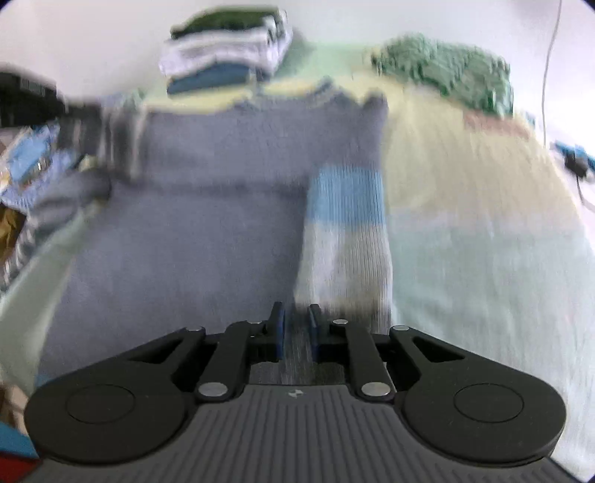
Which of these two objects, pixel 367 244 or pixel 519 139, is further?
pixel 519 139

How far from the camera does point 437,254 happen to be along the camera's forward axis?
208mm

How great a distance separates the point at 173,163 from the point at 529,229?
0.402m

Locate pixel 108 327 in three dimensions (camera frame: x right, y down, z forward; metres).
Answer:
(-0.165, 0.073, 0.192)

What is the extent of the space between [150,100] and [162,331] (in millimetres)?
536

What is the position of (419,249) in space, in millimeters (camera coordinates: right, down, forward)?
(100, 5, 213)

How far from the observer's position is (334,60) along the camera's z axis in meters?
0.477

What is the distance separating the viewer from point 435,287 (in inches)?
7.56

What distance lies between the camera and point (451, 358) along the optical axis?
6.8 centimetres

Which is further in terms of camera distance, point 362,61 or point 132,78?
point 132,78

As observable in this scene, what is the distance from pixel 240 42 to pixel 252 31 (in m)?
0.029

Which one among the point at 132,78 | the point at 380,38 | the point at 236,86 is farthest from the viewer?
the point at 132,78

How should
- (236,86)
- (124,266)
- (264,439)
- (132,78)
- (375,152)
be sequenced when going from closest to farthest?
(264,439) < (124,266) < (375,152) < (236,86) < (132,78)

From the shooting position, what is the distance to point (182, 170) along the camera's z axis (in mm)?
295

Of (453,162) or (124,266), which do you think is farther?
(453,162)

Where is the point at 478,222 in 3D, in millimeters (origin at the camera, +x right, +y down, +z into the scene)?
(170, -19, 220)

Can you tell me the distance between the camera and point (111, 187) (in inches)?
11.66

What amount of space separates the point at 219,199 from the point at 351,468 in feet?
0.832

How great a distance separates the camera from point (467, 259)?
0.200 m

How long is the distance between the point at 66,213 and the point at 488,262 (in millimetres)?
504

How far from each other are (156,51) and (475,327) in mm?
920

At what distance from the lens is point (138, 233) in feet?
0.810

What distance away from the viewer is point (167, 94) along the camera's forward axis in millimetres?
482
